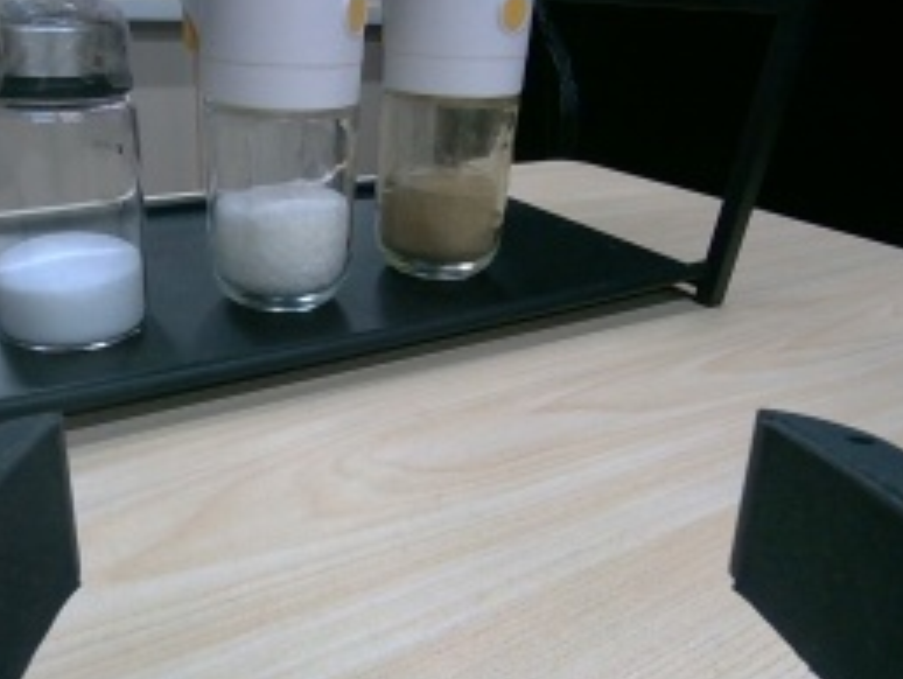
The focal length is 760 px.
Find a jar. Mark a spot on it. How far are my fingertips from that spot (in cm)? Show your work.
Where the fingertips would meet: pixel (407, 439), depth ≈ 11.4 cm
Jar: pixel (460, 12), depth ≈ 28.9 cm
Forward = object depth - fingertip depth = 28.9 - 11.4 = 17.5 cm
Right of the fingertips ≈ 3.5 cm
Down from the fingertips ≈ -15.1 cm
Straight-line distance = sqrt(forward^2 + right^2 + down^2) = sqrt(17.5^2 + 3.5^2 + (-15.1)^2) = 23.4 cm
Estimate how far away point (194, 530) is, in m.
0.206
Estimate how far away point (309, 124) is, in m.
0.270
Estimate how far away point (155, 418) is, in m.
0.256
